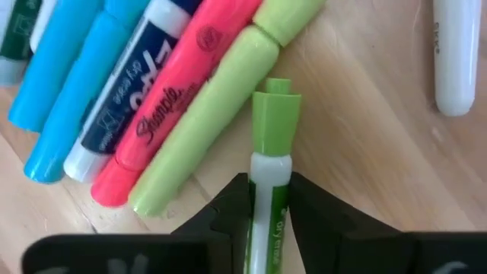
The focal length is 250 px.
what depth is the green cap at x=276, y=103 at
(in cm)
Around 8.7 centimeters
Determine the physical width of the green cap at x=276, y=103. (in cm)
Around 1.7 centimeters
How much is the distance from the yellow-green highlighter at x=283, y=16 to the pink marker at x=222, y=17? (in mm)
Around 22 millimeters
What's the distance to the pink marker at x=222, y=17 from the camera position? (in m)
Around 0.087 meters
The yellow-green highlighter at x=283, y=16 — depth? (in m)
Around 0.086 meters
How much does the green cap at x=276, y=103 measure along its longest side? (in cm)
Around 2.8 centimeters
